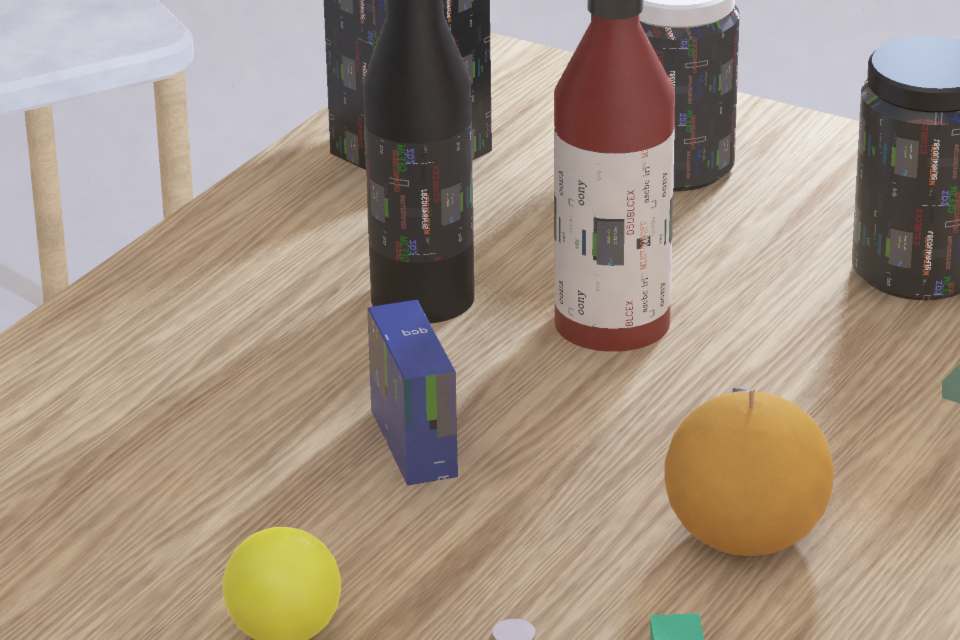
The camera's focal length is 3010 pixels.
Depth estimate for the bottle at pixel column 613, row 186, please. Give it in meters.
Approx. 1.63 meters
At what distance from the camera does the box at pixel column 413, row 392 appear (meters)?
Approx. 1.54 meters
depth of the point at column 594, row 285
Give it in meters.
Approx. 1.66 meters
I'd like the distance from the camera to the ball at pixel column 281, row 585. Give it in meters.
Approx. 1.41 meters
